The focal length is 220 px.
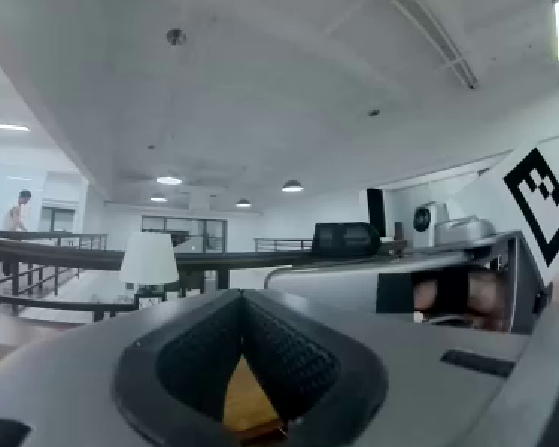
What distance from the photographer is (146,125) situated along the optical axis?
334.0 centimetres

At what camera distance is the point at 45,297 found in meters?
1.99

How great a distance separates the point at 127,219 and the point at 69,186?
7.392 feet

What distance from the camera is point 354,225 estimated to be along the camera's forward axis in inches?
45.56

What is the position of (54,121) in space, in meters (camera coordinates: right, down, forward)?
(-2.253, -0.942, 1.433)

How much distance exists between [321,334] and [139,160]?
5.62 meters

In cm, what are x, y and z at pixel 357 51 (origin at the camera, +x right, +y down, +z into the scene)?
(113.2, -223.8, 245.0)

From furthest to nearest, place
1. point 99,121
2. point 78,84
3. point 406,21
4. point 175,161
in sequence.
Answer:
point 175,161 > point 99,121 > point 406,21 > point 78,84

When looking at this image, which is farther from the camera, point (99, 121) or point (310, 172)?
point (310, 172)

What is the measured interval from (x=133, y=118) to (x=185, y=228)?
13.604ft

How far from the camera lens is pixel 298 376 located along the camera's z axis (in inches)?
3.18

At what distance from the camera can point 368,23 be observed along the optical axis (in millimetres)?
2023

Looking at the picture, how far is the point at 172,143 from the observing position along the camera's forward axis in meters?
3.99

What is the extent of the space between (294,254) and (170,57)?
9.317 ft

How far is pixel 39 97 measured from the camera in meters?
1.08

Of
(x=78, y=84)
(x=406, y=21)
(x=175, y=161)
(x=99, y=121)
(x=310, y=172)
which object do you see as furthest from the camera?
(x=310, y=172)

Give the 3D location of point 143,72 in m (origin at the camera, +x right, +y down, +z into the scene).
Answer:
(-1.827, -2.035, 2.273)

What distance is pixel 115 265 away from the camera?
2.473 feet

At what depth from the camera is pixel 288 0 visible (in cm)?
171.5

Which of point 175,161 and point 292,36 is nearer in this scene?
point 292,36

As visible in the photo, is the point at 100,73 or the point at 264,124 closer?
the point at 100,73

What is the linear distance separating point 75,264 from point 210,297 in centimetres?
94.2

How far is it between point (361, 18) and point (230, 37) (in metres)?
1.62
